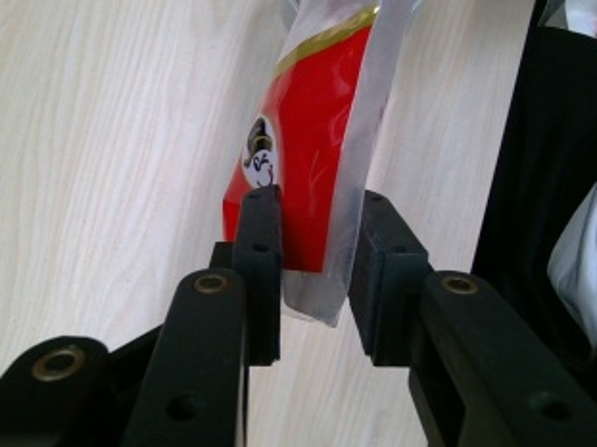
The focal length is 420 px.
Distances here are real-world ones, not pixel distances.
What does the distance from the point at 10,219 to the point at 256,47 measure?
24.5 centimetres

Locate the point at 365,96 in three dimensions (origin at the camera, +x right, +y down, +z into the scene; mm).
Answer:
(15, -29, 96)

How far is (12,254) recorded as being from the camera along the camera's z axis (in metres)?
0.326

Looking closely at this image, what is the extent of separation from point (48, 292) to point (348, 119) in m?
0.319

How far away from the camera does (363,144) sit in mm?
98

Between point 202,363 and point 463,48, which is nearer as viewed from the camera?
point 202,363

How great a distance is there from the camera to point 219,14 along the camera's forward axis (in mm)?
342

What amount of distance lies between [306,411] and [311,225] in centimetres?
25.3

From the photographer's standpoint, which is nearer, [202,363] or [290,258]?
[202,363]

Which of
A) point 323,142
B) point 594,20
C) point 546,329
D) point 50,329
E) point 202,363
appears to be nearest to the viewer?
point 202,363

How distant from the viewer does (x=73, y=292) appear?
32.3 centimetres

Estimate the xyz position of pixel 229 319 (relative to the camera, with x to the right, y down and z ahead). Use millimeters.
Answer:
(-11, 16, 68)

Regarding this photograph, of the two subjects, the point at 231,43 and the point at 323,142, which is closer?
the point at 323,142

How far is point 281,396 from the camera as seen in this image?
31.4 centimetres

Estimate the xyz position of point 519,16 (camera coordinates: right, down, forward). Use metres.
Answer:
(0.176, -0.166, 0.337)

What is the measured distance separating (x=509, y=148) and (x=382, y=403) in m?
0.268

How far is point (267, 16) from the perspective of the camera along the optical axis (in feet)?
1.118

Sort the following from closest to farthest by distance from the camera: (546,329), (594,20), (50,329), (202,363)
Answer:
(202,363), (50,329), (546,329), (594,20)

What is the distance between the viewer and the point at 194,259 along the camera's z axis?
12.77 inches

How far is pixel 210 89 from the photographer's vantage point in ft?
1.102

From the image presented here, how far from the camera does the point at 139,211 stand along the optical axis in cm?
32.8

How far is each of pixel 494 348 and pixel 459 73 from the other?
0.321 m

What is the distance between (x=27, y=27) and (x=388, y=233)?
1.288 ft
